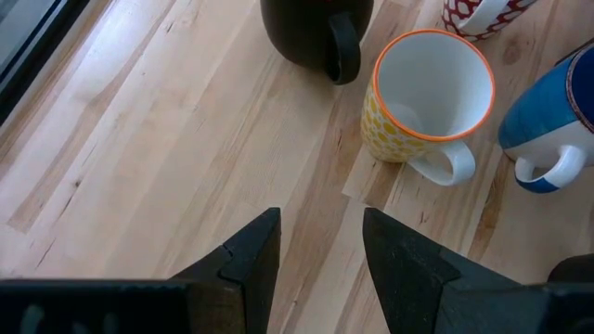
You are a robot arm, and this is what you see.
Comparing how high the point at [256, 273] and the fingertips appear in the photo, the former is lower.
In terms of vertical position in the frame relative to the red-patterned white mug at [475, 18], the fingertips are further down.
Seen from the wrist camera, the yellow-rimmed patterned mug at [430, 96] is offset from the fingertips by 0.108 metres right.
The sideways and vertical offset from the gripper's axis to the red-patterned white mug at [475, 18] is 0.143 metres right and 0.091 metres up.
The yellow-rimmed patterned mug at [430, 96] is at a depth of 0.272 metres.
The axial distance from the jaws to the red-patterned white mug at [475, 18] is 0.192 metres.
